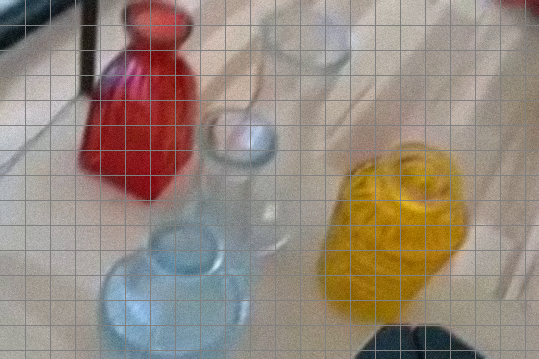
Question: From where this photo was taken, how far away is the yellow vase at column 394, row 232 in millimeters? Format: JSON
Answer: {"estimate_mm": 389}

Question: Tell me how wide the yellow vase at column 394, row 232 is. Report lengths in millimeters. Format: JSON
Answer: {"estimate_mm": 68}

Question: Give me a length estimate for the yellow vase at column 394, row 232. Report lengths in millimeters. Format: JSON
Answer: {"estimate_mm": 110}

